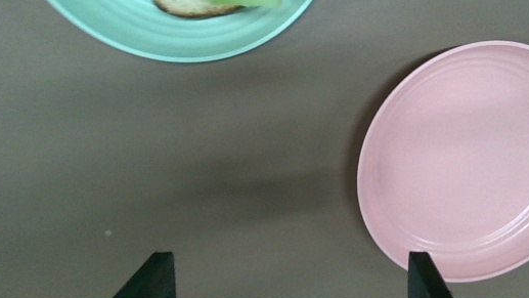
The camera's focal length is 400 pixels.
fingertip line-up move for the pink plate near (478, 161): Right 14.2 cm, then up 0.7 cm.
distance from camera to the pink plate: 32.5 cm.
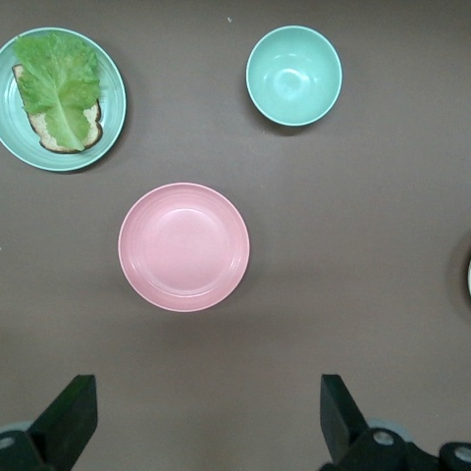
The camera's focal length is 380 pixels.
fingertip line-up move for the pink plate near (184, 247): Left 6.7 cm, then up 1.1 cm.
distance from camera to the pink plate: 59.9 cm.
